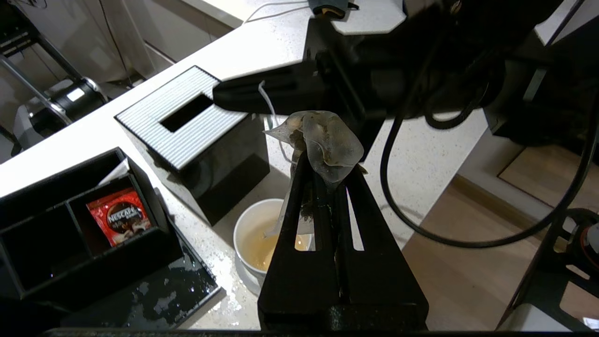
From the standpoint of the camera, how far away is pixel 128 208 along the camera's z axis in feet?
1.300

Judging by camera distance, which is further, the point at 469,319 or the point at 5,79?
the point at 5,79

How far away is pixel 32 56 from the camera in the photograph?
4.084 feet

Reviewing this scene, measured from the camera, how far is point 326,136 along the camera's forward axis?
0.366 feet

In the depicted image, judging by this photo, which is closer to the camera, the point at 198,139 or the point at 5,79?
the point at 198,139

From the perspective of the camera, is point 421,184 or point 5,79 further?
point 5,79

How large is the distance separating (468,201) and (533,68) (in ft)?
3.922

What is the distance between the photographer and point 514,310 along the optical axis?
1.472ft

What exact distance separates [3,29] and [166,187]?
1.024 metres

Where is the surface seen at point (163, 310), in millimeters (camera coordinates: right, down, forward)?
(-177, 177, 384)

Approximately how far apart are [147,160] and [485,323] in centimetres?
115.6

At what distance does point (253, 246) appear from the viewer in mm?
366

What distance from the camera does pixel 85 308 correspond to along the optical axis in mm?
384

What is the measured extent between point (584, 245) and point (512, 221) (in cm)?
83.9

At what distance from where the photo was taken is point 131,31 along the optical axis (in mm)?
1297

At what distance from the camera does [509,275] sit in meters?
1.103

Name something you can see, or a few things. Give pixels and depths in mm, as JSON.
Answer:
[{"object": "tea bag", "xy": [327, 144], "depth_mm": 111}]

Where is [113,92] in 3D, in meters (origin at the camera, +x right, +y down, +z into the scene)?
(-0.935, -0.389, 1.490)
